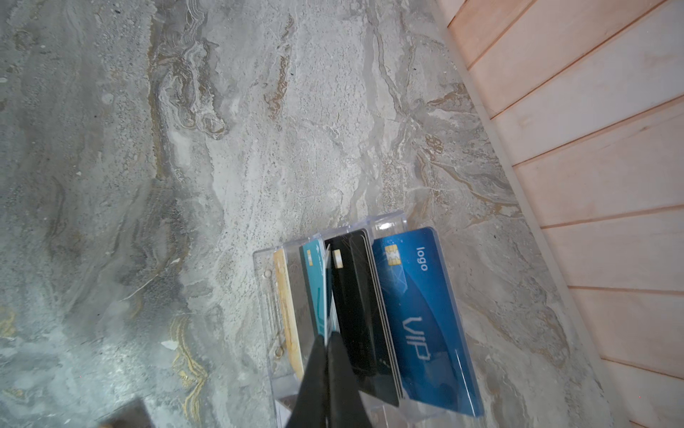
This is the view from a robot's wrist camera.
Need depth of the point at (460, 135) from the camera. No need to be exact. 28 cm
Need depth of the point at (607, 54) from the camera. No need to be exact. 21 cm
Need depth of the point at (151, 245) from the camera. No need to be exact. 21 cm
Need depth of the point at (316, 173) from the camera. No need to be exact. 24 cm
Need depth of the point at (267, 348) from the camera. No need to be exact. 20 cm
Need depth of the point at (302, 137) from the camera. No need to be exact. 25 cm
